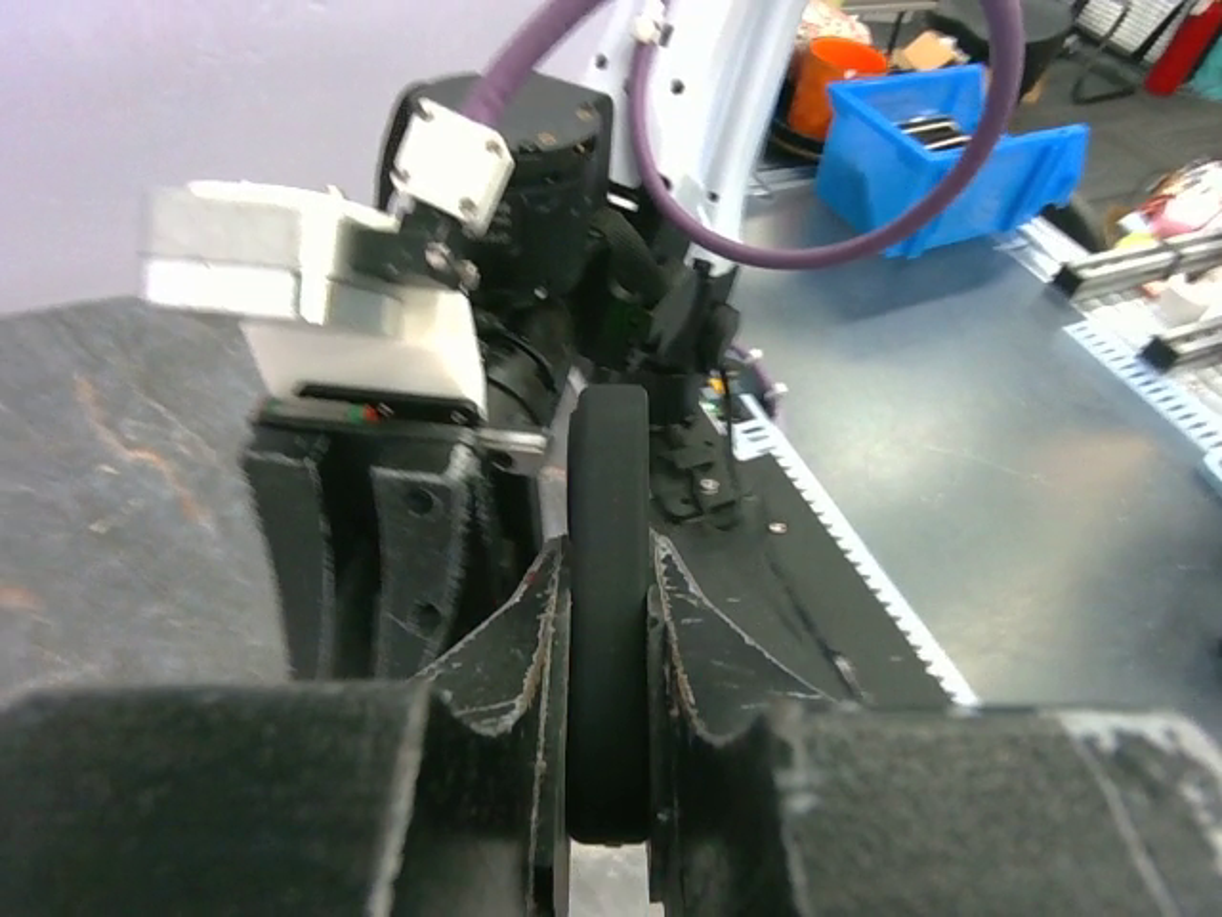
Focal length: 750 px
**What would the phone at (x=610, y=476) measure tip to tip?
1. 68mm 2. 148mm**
1. 68mm

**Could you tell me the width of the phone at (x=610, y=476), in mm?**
11mm

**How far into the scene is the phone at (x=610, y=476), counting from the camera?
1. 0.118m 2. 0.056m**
1. 0.118m

